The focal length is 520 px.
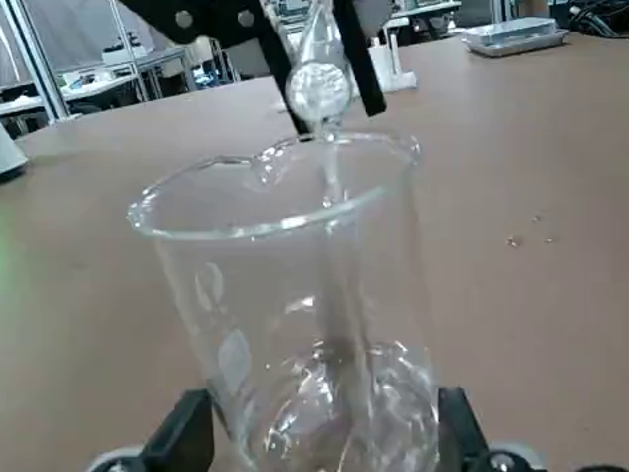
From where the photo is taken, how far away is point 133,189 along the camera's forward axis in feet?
1.83

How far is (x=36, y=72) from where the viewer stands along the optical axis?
1289mm

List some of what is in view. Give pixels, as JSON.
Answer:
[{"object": "beaker", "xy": [302, 337]}]

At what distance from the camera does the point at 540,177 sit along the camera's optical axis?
1.139 feet

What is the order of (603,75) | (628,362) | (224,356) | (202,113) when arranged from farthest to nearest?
(202,113) → (603,75) → (628,362) → (224,356)

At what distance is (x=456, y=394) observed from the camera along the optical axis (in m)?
0.14

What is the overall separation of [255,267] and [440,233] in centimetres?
20.1

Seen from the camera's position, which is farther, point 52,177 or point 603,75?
point 52,177

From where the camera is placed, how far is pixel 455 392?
0.14m

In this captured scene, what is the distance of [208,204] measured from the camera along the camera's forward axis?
0.503ft

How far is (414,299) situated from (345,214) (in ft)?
0.14

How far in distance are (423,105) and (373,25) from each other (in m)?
0.47

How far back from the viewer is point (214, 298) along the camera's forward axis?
0.13 metres

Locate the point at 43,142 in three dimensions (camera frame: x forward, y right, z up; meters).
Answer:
(1.016, -0.515, 0.178)

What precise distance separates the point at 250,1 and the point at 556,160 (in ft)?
0.92

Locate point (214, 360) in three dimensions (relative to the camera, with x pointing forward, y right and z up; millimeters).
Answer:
(143, -27, -34)

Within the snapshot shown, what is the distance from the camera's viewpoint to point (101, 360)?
10.26 inches
